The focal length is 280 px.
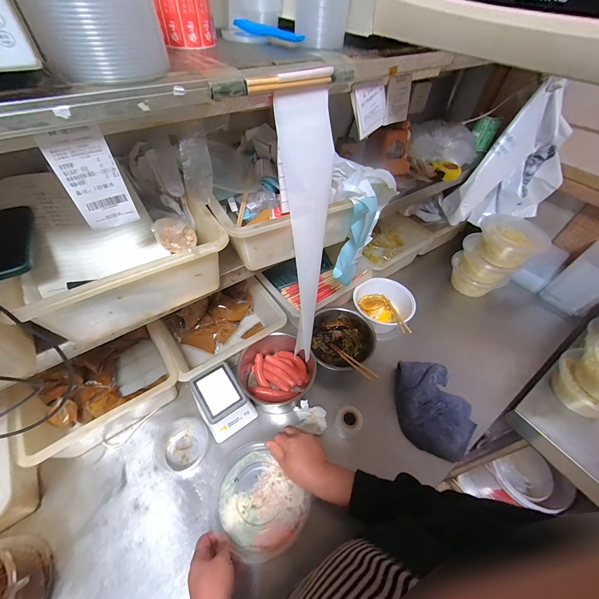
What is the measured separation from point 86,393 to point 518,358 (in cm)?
108.3

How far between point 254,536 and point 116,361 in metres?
0.51

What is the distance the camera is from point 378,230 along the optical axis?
105.8 centimetres

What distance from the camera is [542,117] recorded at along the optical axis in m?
0.77

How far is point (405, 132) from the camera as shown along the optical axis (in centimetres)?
65.9

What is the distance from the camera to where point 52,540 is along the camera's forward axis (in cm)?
48.9

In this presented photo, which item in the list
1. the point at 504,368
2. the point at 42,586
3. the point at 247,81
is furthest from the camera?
the point at 504,368

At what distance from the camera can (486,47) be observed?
326 millimetres

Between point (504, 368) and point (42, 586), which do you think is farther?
point (504, 368)

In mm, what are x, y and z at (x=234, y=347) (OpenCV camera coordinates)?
(-149, 110, 633)

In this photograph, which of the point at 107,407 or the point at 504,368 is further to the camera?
the point at 504,368

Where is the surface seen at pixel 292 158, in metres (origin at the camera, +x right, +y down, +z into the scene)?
(-0.010, -0.197, 0.388)

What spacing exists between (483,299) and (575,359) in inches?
11.64

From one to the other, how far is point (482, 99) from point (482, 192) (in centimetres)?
34.9

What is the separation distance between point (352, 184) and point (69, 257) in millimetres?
455

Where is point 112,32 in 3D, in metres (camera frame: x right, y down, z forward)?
(-0.171, -0.244, 0.254)

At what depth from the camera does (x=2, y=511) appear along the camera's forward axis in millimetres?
425

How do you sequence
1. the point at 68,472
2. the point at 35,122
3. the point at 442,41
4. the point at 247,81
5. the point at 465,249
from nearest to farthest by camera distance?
1. the point at 35,122
2. the point at 247,81
3. the point at 442,41
4. the point at 68,472
5. the point at 465,249

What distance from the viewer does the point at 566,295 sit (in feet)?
2.79

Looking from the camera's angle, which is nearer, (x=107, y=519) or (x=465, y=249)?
(x=107, y=519)

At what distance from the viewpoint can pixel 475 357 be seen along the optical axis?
0.78 meters

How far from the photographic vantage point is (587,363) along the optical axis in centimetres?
61.0

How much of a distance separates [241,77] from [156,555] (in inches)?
28.65
